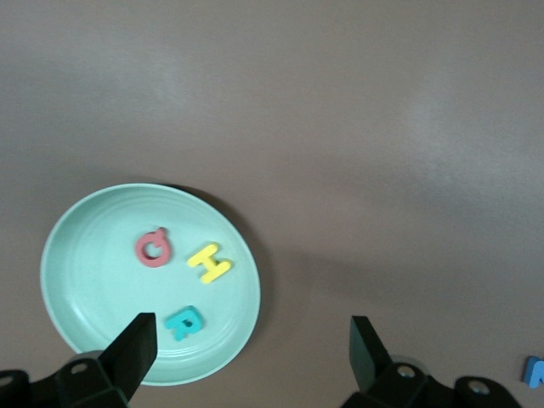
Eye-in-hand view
Is the separation between the point at (340, 150) and the camera under 40 centimetres?
Yep

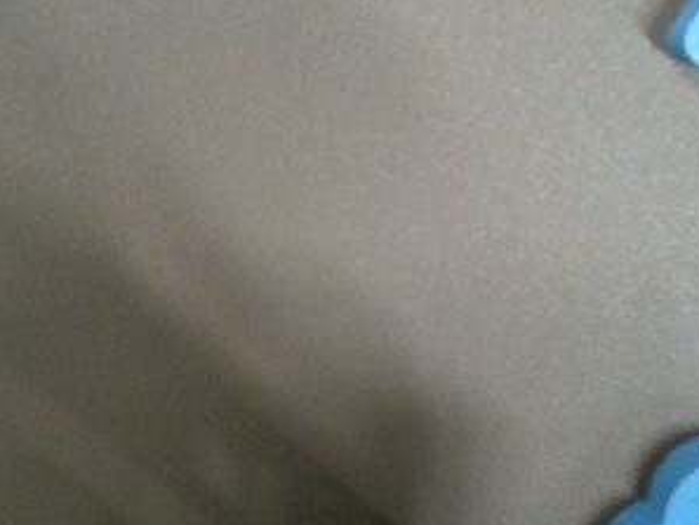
Is the separation between the point at (295, 184) and the camera under 20 centimetres?
Yep

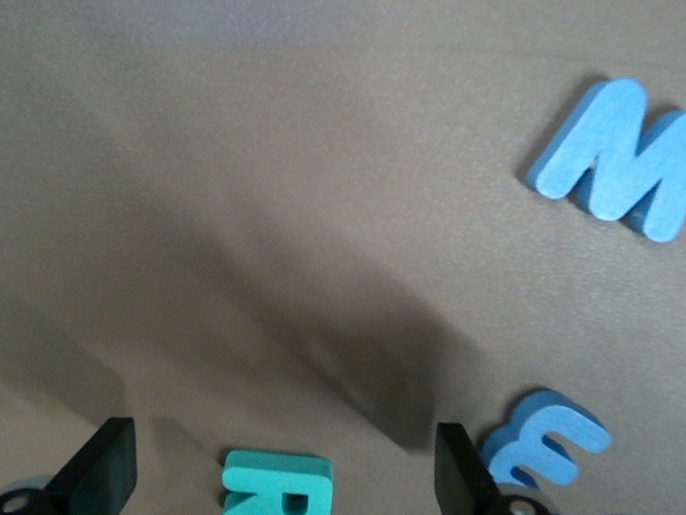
Is the separation between the point at (622, 303) and the camera under 31 centimetres?
Yep

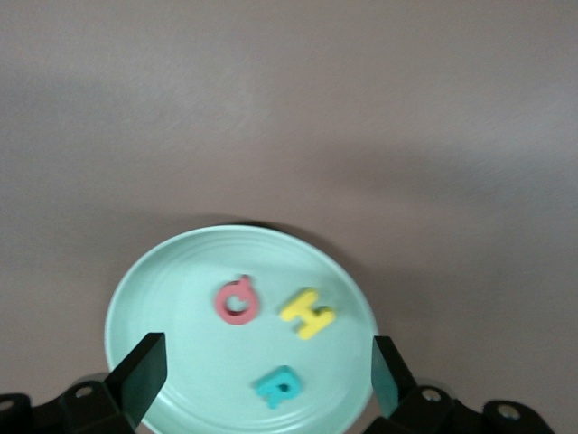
Is the separation between the point at (215, 240) and the camera under 40 centimetres?
Yep

